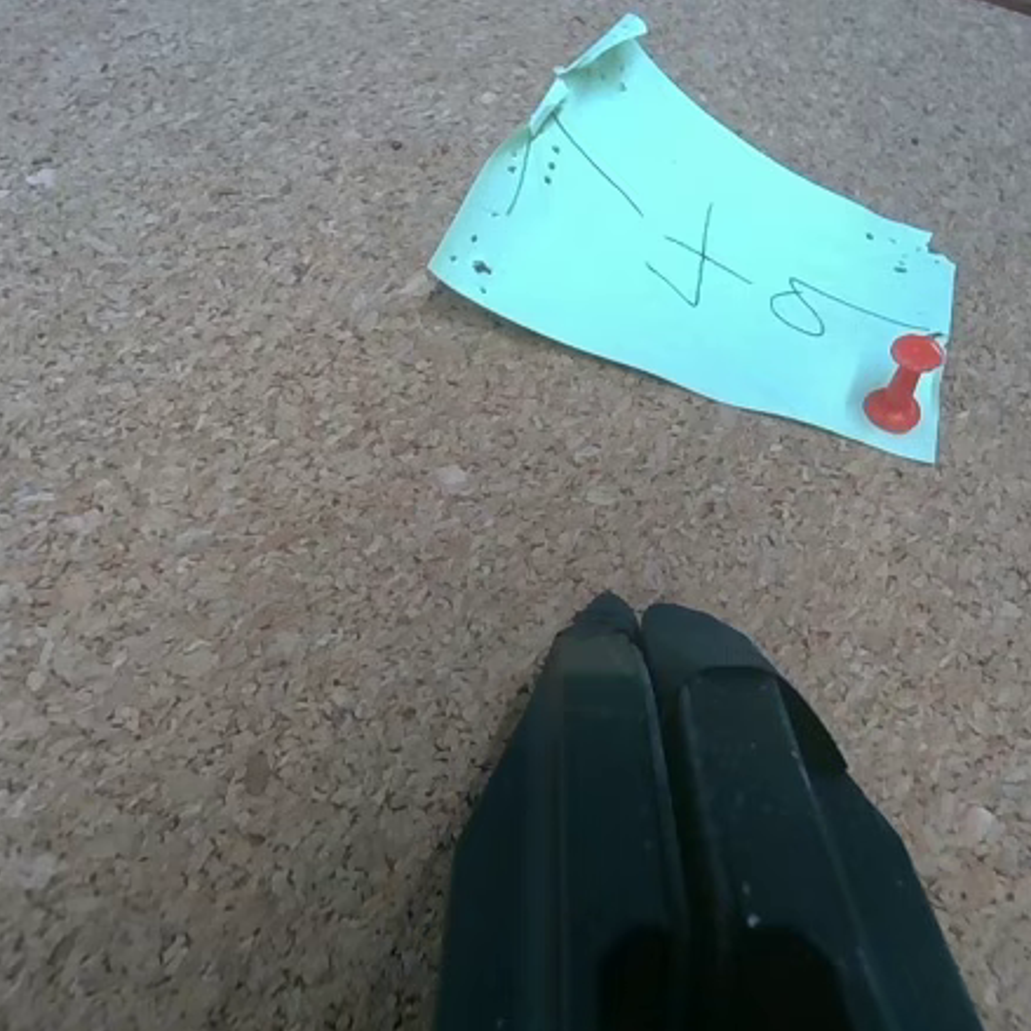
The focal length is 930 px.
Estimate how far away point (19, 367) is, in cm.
12.0
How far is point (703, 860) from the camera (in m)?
0.06
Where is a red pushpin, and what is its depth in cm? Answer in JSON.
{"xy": [903, 381], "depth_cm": 12.7}
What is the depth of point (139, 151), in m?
0.15
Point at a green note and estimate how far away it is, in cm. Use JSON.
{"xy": [691, 273], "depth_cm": 14.3}
